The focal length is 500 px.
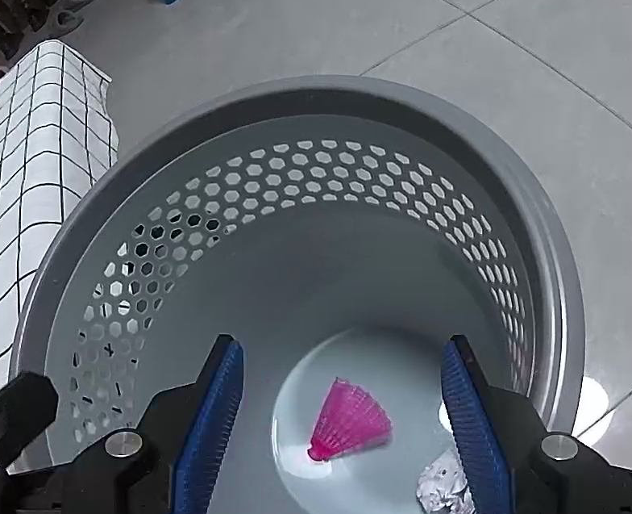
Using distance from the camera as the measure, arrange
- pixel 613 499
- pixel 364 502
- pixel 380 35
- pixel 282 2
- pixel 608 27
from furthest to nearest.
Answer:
pixel 282 2 → pixel 380 35 → pixel 608 27 → pixel 364 502 → pixel 613 499

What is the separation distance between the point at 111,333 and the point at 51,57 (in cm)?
42.3

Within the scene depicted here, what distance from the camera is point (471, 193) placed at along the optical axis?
210 mm

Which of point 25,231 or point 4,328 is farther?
point 25,231

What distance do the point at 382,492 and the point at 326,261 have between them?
0.197 meters

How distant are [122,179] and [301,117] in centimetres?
10.6

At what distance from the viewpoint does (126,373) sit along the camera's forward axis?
11.29 inches

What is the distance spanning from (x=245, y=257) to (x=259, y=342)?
3.52 inches

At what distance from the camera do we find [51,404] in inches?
5.25

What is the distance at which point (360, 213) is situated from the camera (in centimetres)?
30.6

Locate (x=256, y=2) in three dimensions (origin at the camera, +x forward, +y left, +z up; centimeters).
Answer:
(127.5, 17.6, 72.2)

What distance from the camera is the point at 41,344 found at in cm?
23.4

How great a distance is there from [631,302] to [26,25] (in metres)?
3.047

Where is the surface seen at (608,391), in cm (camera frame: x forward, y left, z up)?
(50.9, -34.9, -16.7)

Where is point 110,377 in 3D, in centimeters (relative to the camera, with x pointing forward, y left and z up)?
(27.3, 12.3, -7.2)

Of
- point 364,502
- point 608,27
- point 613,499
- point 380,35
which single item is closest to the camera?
point 613,499

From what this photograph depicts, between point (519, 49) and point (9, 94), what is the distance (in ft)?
2.792

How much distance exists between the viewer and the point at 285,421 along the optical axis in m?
0.424

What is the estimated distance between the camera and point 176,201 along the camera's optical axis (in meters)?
0.291

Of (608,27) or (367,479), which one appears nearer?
(367,479)

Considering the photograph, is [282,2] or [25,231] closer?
[25,231]

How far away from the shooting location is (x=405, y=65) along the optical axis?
91.4 cm

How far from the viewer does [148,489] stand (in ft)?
0.234
